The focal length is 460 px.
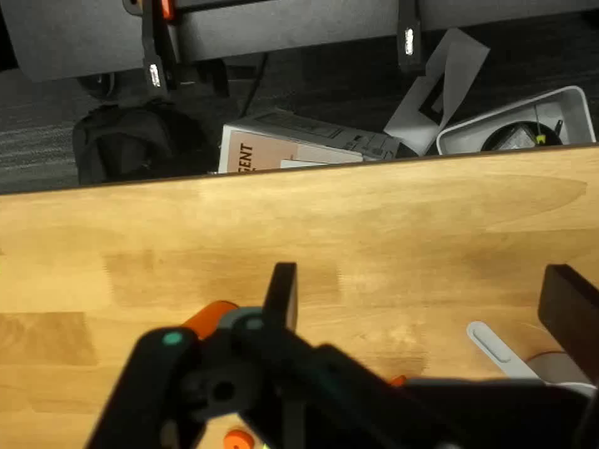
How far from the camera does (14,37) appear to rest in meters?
0.499

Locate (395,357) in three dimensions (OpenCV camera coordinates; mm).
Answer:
(101, 141, 477)

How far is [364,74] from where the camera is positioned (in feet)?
3.892

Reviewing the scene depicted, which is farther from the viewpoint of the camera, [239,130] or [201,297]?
[239,130]

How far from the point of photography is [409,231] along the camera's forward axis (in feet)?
1.405

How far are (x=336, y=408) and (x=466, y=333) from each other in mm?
407

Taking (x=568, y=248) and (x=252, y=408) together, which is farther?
(x=568, y=248)

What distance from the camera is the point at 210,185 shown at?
468 mm

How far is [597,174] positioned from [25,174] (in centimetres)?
167.2

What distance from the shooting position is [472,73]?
1.085 m

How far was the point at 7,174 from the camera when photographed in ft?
5.248

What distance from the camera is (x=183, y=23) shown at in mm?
456

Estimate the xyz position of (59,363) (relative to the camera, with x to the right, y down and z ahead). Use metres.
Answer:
(-0.303, 0.176, 0.605)

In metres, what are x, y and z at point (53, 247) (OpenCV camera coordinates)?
(-0.280, 0.026, 0.545)

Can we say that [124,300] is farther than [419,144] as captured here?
No

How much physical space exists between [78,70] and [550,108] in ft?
3.252

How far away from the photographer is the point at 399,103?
1.179m

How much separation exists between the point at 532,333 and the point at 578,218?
0.398 ft

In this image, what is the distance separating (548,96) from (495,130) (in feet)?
0.448

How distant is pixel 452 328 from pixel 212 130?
105.2cm

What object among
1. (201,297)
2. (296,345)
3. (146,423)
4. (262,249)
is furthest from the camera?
(201,297)

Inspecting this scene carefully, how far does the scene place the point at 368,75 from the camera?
118.4 centimetres

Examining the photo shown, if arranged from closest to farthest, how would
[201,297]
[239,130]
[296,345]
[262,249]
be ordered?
1. [296,345]
2. [262,249]
3. [201,297]
4. [239,130]
